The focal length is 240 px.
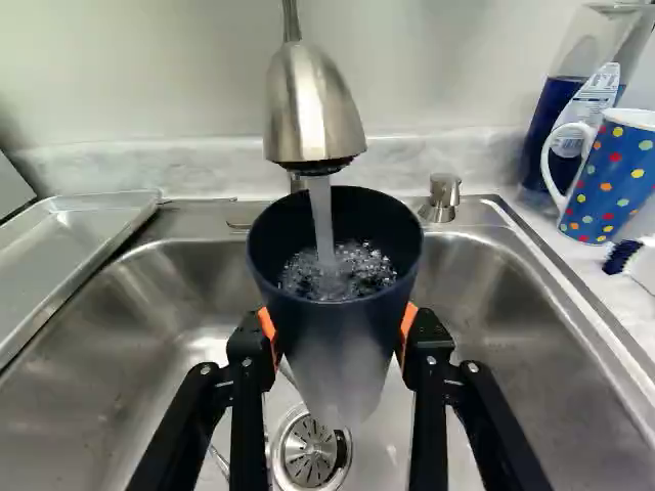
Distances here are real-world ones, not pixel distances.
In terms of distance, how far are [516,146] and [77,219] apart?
2.429 ft

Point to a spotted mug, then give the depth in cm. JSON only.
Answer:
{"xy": [610, 180], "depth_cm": 25.9}

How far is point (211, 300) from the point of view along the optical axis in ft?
1.392

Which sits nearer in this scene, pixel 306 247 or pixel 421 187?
pixel 306 247

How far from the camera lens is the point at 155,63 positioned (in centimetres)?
34.4

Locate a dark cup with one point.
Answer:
(337, 348)

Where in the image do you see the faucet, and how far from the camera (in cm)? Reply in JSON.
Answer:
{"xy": [313, 103], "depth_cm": 10.5}

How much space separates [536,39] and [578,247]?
288mm

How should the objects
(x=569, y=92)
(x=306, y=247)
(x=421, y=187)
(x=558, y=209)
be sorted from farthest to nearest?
(x=421, y=187) > (x=558, y=209) > (x=569, y=92) > (x=306, y=247)

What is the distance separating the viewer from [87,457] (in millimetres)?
275

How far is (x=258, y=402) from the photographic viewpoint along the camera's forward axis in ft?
0.342

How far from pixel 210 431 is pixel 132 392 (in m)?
0.341

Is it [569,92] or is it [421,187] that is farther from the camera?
[421,187]

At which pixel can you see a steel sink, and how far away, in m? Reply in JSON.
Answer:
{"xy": [512, 306], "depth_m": 0.306}

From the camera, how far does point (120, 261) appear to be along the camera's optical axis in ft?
1.085

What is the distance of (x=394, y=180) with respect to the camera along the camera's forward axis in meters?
0.426

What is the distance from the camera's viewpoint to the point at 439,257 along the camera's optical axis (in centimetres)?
35.9

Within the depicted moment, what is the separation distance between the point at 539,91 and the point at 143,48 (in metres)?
0.580

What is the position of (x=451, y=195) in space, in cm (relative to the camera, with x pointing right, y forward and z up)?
(15.8, 33.6, 8.0)

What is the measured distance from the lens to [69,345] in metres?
0.272

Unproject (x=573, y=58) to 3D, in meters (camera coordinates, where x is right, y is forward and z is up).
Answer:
(0.342, 0.338, 0.282)
